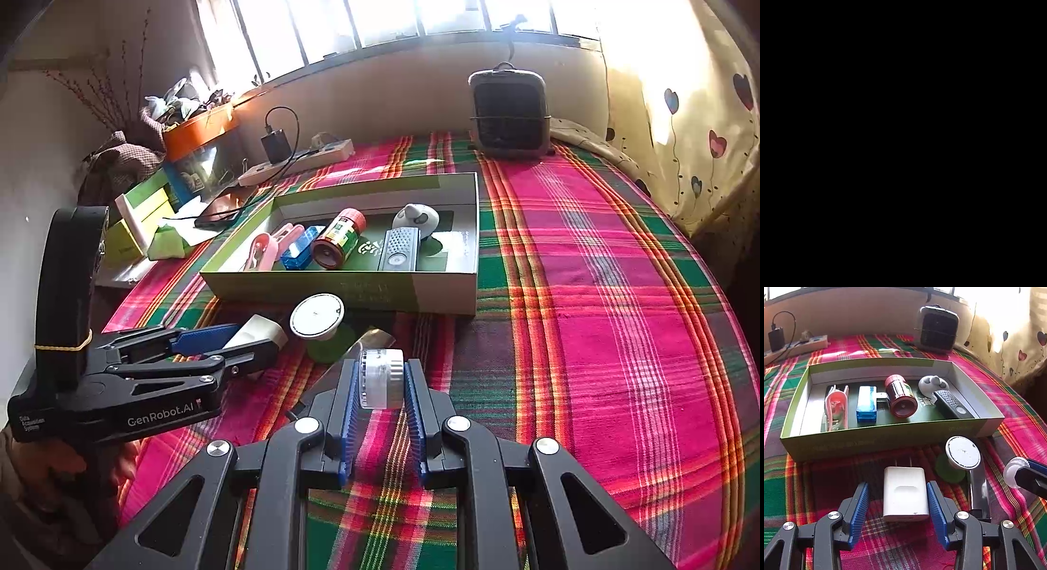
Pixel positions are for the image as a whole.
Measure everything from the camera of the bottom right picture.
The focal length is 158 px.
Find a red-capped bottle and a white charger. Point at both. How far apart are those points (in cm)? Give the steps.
Red-capped bottle: pixel (901, 396), depth ≈ 15.8 cm
White charger: pixel (906, 496), depth ≈ 10.7 cm
Difference in the image plane ≈ 8.6 cm
Depth difference = 15.8 - 10.7 = 5.1 cm
Distance = sqrt(difference in the image plane^2 + depth difference^2) = sqrt(8.6^2 + 5.1^2) = 10.0 cm
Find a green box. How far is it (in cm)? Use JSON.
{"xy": [856, 442], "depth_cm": 12.9}
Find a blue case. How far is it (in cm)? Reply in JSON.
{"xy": [867, 405], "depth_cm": 16.6}
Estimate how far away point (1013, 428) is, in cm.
20.9
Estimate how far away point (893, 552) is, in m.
0.10
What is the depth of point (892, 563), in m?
0.09
